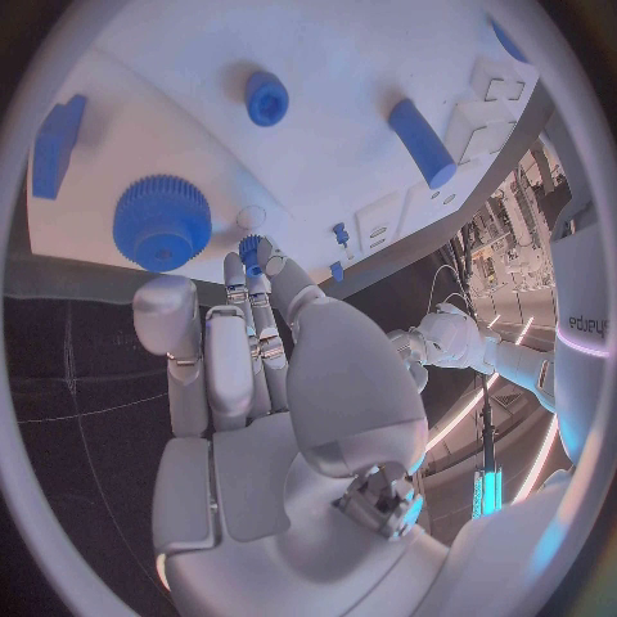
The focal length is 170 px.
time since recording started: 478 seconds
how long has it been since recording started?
it's been 478 seconds.

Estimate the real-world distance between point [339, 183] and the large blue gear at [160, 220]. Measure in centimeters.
about 11.4 cm

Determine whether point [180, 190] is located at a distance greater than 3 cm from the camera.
yes

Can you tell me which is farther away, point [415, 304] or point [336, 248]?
point [415, 304]

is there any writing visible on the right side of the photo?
yes, there's some lettering on the pale robot body at the right.

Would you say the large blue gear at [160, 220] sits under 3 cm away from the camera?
no

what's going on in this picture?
a grey robotic hand is reaching toward a white surface with several blue parts on it, seen through a round fisheye view.

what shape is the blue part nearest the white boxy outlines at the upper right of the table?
it's a cylinder.

